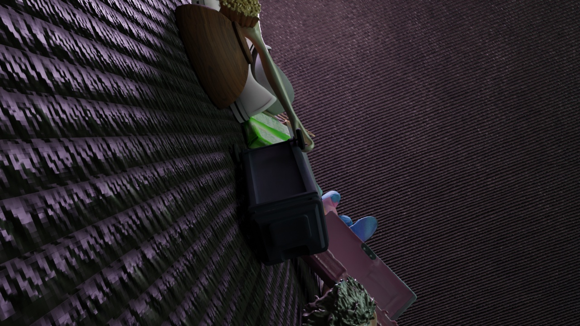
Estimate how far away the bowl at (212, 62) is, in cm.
57.4
